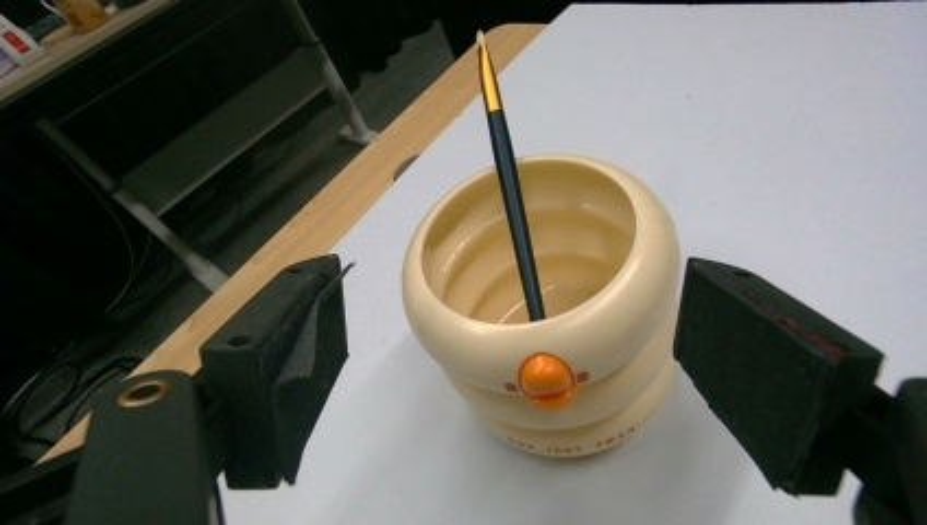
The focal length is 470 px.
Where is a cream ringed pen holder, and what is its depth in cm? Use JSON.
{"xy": [560, 379], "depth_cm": 14.3}
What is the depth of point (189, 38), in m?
1.403
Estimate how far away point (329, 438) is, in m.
0.255
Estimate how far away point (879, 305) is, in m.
0.211
